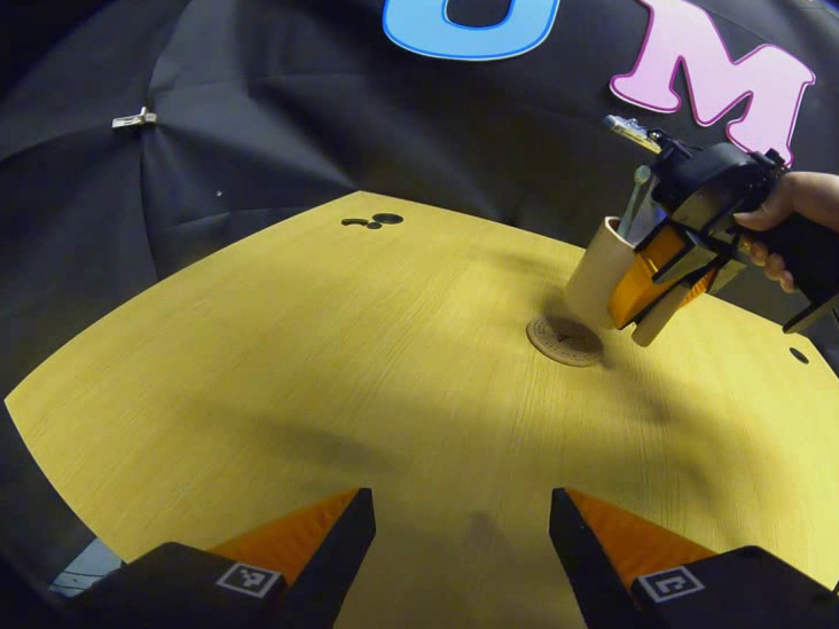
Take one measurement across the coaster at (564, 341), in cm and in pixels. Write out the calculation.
True size ≈ 8.8 cm
Opposite edges: (527, 325), (602, 355)
Size in pixels = √((602 - 527)² + (355 - 325)²) = 81 px
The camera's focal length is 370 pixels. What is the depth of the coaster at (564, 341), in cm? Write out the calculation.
Distance = focal length · true size / size in pixels = 370 · 8.8 / 81 = 40.2 cm
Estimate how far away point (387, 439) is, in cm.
23.5
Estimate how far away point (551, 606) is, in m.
0.150
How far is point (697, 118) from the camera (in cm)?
40.9
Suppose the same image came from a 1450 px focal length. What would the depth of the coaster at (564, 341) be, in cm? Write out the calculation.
Distance = focal length · true size / size in pixels = 1450 · 8.8 / 81 = 157.5 cm
